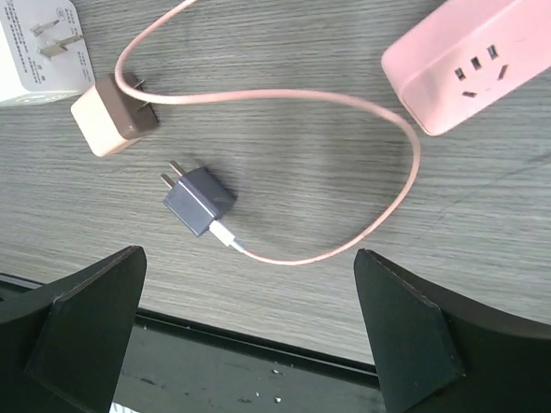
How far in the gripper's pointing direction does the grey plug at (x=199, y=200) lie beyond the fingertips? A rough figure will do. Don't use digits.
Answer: seventy-one millimetres
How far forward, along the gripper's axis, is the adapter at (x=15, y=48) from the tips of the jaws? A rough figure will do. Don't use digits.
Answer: one hundred twenty-five millimetres
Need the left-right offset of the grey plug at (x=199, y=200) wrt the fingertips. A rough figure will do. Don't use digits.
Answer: thirty-two millimetres left
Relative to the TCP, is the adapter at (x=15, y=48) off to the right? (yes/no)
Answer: no
